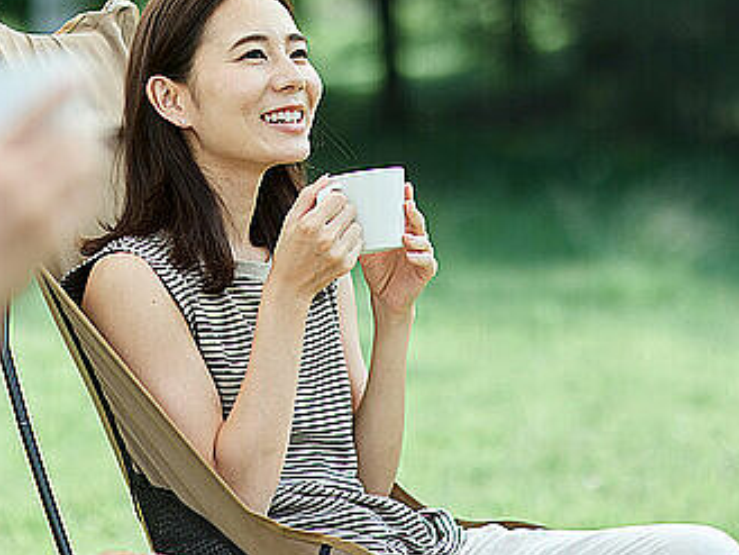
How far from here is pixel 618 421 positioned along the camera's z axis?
22.9ft

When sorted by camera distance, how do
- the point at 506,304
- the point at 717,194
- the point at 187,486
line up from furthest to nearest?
the point at 717,194
the point at 506,304
the point at 187,486

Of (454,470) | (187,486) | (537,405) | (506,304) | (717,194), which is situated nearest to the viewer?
(187,486)

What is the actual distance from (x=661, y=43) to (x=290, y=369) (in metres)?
12.0

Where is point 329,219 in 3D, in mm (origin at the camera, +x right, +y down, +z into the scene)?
(-56, -80, 2396)

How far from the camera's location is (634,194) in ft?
42.0

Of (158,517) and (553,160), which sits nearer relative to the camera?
(158,517)

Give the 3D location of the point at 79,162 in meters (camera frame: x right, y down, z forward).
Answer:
(-0.18, -0.07, 1.06)

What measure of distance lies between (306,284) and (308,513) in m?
0.35

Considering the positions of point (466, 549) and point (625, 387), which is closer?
point (466, 549)

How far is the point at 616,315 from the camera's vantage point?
9.45 metres

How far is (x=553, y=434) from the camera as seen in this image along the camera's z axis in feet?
21.9

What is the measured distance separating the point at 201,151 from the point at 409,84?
474 inches

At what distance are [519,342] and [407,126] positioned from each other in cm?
606

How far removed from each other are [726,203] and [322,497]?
10.3 meters

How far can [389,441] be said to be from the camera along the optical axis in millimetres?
2680

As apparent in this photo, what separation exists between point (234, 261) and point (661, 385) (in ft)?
17.3

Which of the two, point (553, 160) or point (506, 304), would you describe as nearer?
point (506, 304)

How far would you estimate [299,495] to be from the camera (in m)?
2.51

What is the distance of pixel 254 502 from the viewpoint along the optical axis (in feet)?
7.87

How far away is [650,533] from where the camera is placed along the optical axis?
2.47 metres

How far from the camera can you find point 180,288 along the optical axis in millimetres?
2542

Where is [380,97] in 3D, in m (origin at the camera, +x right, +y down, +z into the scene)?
(0.09, -1.50, 14.52)
